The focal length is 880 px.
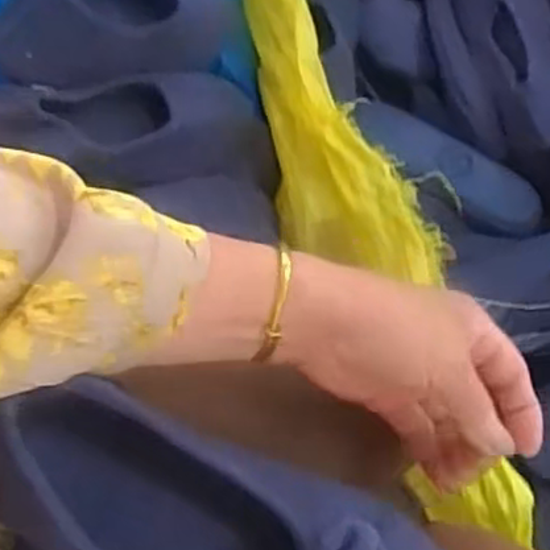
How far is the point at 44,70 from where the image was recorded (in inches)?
25.39

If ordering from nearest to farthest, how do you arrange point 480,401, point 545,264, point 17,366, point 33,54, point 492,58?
point 17,366 → point 480,401 → point 33,54 → point 545,264 → point 492,58

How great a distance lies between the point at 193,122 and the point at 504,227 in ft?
0.996

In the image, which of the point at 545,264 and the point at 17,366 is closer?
the point at 17,366

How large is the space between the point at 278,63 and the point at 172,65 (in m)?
0.094

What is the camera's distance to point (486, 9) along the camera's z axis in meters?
0.888

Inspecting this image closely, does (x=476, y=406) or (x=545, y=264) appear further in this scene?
(x=545, y=264)

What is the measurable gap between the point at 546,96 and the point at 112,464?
23.16 inches

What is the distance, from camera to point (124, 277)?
0.348 metres

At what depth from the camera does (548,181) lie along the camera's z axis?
0.821 metres

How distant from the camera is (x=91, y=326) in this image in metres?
0.345

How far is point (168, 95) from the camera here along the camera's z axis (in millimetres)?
734

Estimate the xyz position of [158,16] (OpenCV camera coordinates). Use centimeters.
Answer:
(-9.5, -21.2, 71.6)

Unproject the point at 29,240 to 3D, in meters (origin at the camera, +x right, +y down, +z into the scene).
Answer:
(-0.095, -0.013, 0.337)

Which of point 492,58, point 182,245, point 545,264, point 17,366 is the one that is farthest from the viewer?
point 492,58

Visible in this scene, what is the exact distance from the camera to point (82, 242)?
1.106 ft

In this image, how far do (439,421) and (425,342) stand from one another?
0.298ft

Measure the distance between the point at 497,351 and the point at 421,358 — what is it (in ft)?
0.209

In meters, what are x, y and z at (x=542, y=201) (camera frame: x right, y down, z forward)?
(0.246, -0.068, 0.821)

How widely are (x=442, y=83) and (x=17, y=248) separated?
26.33 inches

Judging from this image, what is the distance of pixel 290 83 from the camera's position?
748mm

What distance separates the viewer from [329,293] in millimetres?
395

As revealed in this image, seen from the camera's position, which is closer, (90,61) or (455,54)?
(90,61)
